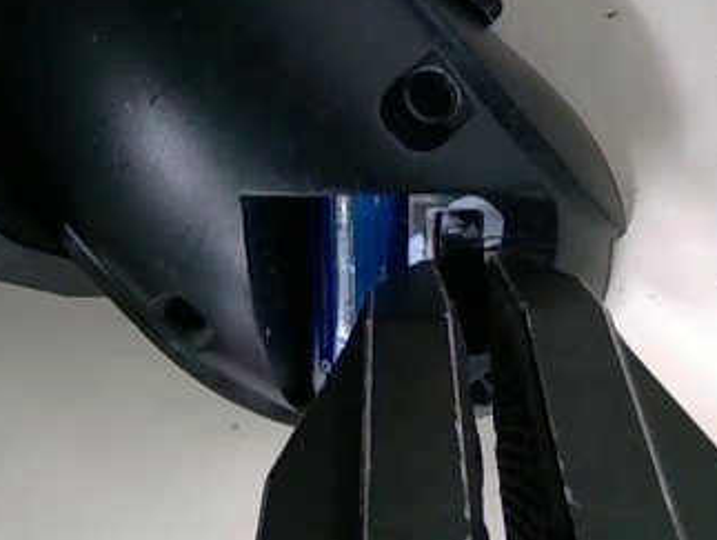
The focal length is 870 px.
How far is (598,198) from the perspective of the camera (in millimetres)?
103

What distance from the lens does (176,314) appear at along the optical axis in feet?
0.361

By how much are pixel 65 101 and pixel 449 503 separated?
0.217ft

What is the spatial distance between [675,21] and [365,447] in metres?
0.081

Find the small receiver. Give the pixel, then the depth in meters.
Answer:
(453, 223), 0.102 meters

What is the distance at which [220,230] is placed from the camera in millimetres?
100

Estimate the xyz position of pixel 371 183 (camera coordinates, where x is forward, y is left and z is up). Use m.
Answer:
(0.096, -0.002, 0.010)

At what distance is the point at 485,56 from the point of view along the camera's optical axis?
94 mm

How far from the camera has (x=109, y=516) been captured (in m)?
0.157

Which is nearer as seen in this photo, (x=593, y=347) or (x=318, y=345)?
(x=593, y=347)

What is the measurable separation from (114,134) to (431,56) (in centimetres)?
3.7

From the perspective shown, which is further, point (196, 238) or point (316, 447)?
point (196, 238)

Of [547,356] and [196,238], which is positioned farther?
[196,238]

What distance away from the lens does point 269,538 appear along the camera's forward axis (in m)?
0.064

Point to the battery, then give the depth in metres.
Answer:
(351,270), 0.108 metres

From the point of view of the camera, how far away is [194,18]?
95 mm

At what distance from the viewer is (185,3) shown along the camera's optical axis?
0.094 m

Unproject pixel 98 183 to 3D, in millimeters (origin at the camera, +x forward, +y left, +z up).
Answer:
(103, 30, 10)
